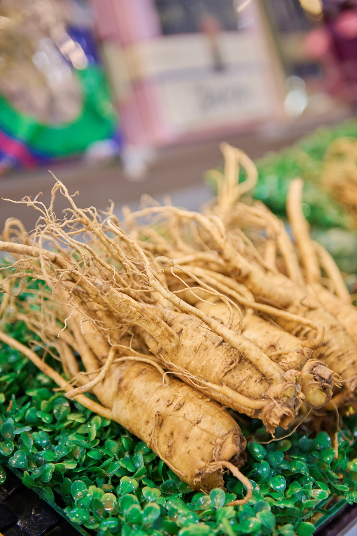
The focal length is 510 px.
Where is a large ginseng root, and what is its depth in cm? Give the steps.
Pixel: (272, 285)
Opposite edges: (167, 206), (355, 364)
Size in pixels = √((355 − 167)² + (364 − 206)²) = 246 px
Physical size ≈ 16.0 cm
Distance = focal length × physical size / size in pixels = 510 × 16.0 / 246 = 33.2 cm
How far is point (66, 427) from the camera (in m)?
0.318
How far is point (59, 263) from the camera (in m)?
0.295
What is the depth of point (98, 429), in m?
0.309
